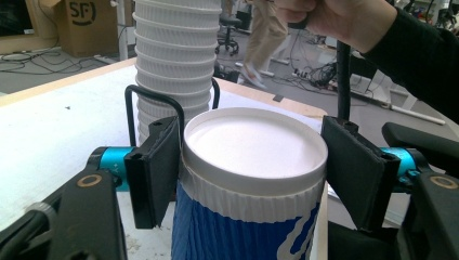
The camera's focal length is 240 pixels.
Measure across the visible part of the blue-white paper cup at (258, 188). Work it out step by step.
Real size: about 5.3 cm
Edges: (180, 179), (321, 196)
Apparent size = sqrt((321 - 180)^2 + (196 - 179)^2) = 142 px
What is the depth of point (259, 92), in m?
0.642
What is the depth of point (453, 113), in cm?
32.5
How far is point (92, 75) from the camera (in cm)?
53.0
